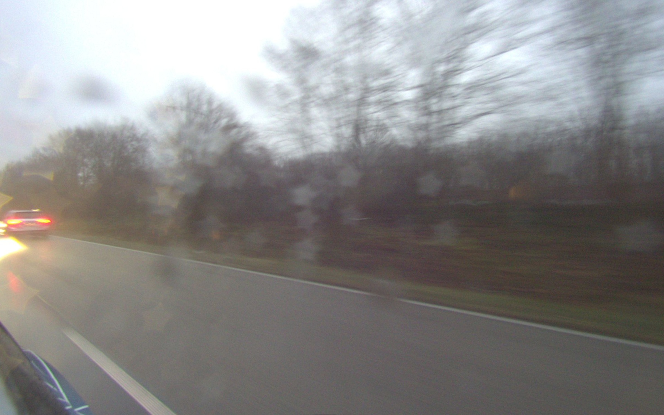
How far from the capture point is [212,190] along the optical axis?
18.0m

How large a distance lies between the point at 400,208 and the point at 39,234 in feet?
58.4

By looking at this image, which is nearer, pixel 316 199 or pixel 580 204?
pixel 580 204

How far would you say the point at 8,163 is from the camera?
79.2 m

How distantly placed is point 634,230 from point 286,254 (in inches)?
365

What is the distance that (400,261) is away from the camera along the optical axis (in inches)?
364

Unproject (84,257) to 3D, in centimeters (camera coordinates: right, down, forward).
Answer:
(-812, 166, 1154)

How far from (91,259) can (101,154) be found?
1159 inches

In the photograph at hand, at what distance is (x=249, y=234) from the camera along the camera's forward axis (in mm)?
14844

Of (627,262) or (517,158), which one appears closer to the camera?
(627,262)

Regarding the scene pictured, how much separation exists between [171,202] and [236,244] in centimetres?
996

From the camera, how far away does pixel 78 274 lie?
8.29m

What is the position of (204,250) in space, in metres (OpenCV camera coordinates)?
(-4.64, 1.65, 13.10)

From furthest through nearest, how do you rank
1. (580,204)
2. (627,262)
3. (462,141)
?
(462,141) → (580,204) → (627,262)

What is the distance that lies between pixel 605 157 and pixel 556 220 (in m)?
1.74

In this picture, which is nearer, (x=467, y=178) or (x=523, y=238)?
(x=523, y=238)

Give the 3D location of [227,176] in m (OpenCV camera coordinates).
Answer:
(-5.23, -1.54, 18.18)

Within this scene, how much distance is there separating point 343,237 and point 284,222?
4049mm

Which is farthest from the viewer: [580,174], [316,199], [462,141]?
[316,199]

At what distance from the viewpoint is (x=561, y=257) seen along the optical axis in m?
7.42

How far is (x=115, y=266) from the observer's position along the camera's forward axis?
928cm

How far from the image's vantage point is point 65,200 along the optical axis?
39.3m

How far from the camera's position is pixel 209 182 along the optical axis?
18.8 m
